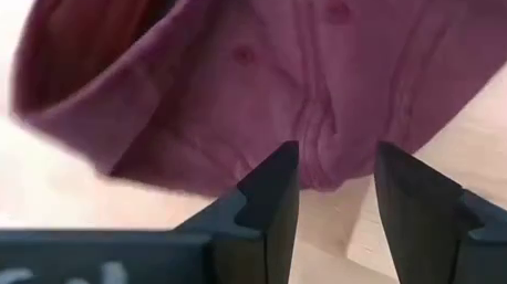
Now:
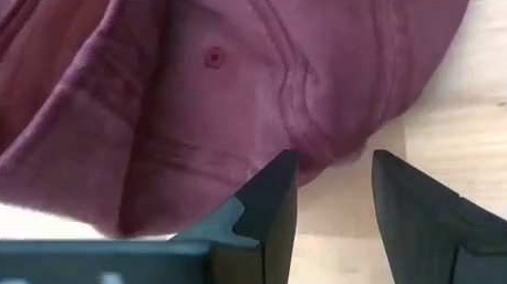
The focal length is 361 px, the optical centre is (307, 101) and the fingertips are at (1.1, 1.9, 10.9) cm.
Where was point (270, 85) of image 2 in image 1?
[288, 108]
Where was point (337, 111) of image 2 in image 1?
[340, 158]
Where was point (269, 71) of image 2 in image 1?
[290, 92]
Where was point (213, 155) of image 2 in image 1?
[209, 134]
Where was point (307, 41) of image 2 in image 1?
[337, 91]
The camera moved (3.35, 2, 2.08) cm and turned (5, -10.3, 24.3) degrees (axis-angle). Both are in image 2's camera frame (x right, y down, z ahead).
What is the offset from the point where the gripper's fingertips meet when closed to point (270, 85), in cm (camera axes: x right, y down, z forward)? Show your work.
Same point in image 1: (288, 108)
Lens distortion: small
Corrected for the turn = (288, 108) rotated by (-5, 10.3, -24.3) degrees = (363, 133)
Shift in x = 363 - 270 = 93 px
Pixels from centre = 363 - 307 = 56 px
Depth = (focal length * move right - pixels from centre * move ahead) / shift = (361 * 3.35 - 56 * 2.08) / 93 = (1209.35 - 116.48) / 93 = 1092.87 / 93 = 11.8 cm
Right of the camera = (x - centre x) * depth / focal length = (270 - 307) * 11.8 / 361 = -1.2 cm
Down from the camera = (y - centre y) * depth / focal length = (85 - 101) * 11.8 / 361 = -0.5 cm
From the fingertips = (right, down, depth) - fingertips = (-1.2, -0.5, 11.8) - (1.1, 1.9, 10.9) = (-2.3, -2.4, 0.9) cm
Would the fingertips close on that exact spot? no
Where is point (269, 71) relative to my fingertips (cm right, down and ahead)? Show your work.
Same point in image 1: (290, 92)
Lens distortion: small
Corrected for the turn = (290, 92) rotated by (-5, 10.3, -24.3) degrees = (358, 117)
Shift in x = 358 - 269 = 89 px
Pixels from centre = 358 - 307 = 51 px
Depth = (focal length * move right - pixels from centre * move ahead) / shift = (361 * 3.35 - 51 * 2.08) / 89 = (1209.35 - 106.08) / 89 = 1103.27 / 89 = 12.4 cm
Right of the camera = (x - centre x) * depth / focal length = (269 - 307) * 12.4 / 361 = -1.3 cm
Down from the camera = (y - centre y) * depth / focal length = (71 - 101) * 12.4 / 361 = -1.0 cm
From the fingertips = (right, down, depth) - fingertips = (-1.3, -1.0, 12.4) - (1.1, 1.9, 10.9) = (-2.4, -2.9, 1.5) cm
Would the fingertips close on that exact spot? no
